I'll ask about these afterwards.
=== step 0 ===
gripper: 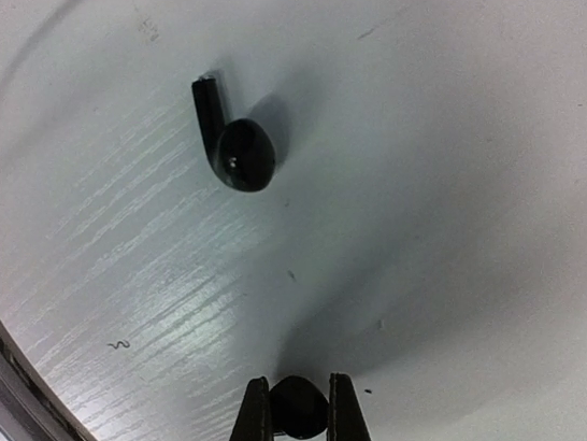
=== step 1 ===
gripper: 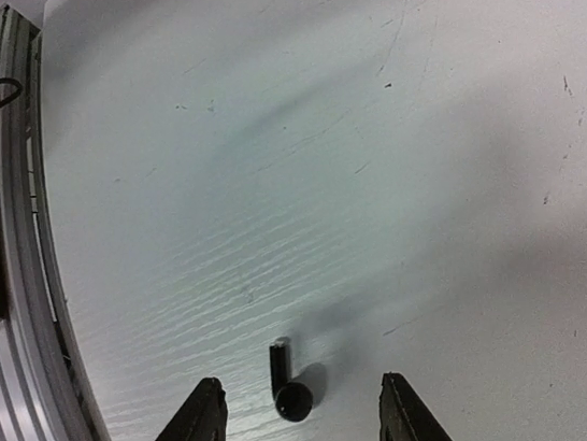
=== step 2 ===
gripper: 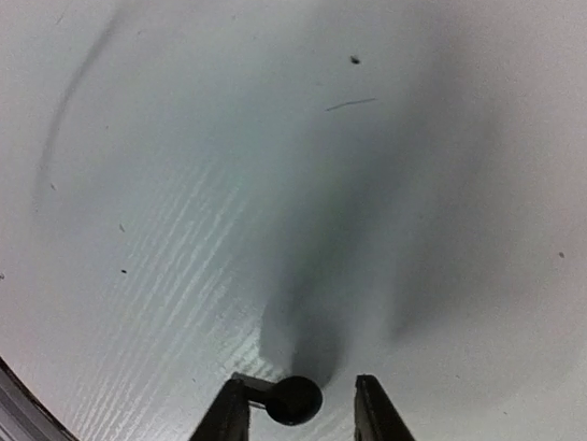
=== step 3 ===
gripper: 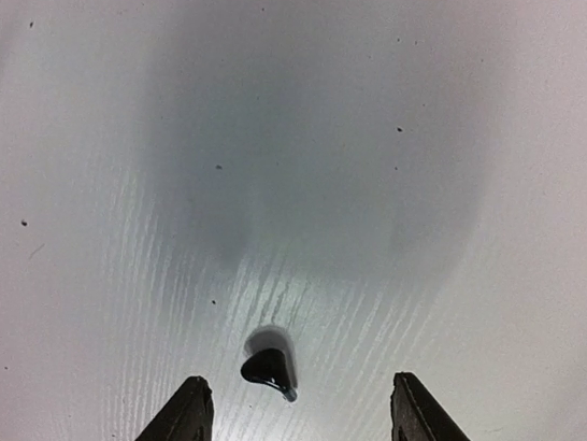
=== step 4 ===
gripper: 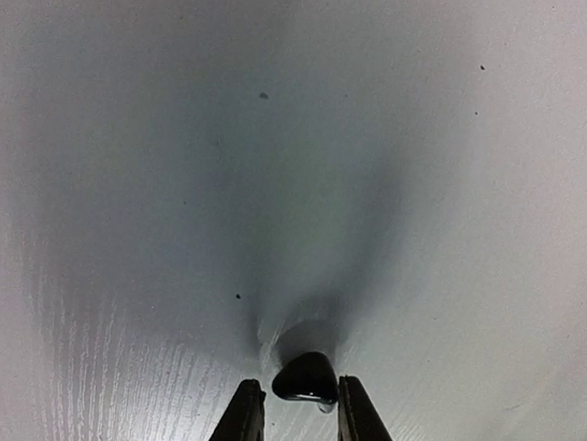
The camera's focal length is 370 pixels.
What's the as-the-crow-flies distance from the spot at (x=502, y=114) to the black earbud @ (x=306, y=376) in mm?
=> It's about 92 mm.
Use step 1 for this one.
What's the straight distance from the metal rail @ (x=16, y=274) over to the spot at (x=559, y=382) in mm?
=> My estimate is 284 mm.
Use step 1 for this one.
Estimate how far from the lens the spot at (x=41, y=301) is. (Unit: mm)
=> That's 185 mm.
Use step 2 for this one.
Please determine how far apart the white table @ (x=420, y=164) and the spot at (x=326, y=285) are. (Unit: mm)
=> Approximately 43 mm.
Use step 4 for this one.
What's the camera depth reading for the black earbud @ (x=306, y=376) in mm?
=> The depth is 98 mm.
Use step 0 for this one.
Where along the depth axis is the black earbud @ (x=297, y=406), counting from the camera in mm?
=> 79 mm from the camera.
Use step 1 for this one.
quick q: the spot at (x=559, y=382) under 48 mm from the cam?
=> No.
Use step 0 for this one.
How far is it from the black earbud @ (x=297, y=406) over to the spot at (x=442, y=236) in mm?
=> ~56 mm
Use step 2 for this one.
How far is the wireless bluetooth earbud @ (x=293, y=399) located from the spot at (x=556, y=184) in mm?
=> Somewhere around 103 mm.
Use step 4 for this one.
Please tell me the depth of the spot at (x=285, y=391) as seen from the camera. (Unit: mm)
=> Close to 97 mm.
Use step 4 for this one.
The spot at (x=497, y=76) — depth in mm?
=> Around 85 mm.
